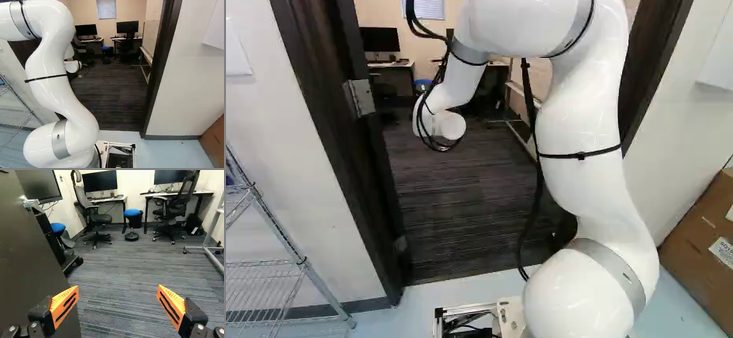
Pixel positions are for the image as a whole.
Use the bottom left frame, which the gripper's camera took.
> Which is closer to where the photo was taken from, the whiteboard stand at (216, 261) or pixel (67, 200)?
whiteboard stand at (216, 261)
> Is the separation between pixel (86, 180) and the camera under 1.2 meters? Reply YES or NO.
NO.
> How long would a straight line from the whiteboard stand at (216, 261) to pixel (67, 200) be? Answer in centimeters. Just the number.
288.7
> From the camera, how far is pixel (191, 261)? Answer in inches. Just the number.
61.1
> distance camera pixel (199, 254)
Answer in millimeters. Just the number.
1660
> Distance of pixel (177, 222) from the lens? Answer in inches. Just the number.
107.6
